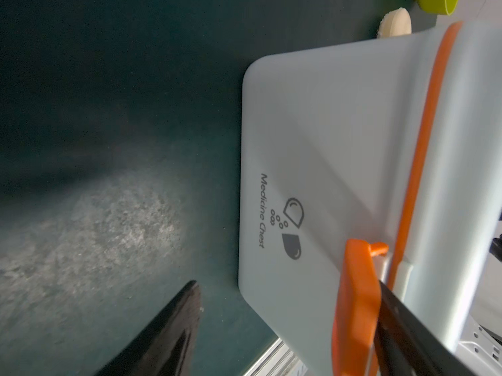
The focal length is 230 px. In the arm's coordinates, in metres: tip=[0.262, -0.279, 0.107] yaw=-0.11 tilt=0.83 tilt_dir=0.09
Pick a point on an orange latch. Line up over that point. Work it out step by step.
Orange latch: at (355, 308)
Spot straight below the gripper: (284, 296)
Offset right in the image ~ 0.006 m
Offset up in the image ~ 0.011 m, ignoring height (the point only appears below the landing spot because of the viewpoint)
Image right, in the arm's axes = (cos(yaw), sin(yaw)) = (cos(-0.11), sin(-0.11)) = (0.994, -0.110)
Image up, in the arm's axes = (-sin(yaw), cos(yaw)) = (0.110, 0.994)
Move = offset right * image right + offset up * image up = 0.006 * (0.994, -0.110) + 0.011 * (0.110, 0.994) = (0.007, 0.010) m
Target = tip + move = (0.262, -0.279) + (0.007, 0.010) = (0.269, -0.269) m
Distance to move = sqrt(0.007**2 + 0.010**2) = 0.012 m
Lined up already (within 0.02 m)? 0.012 < 0.02, so yes
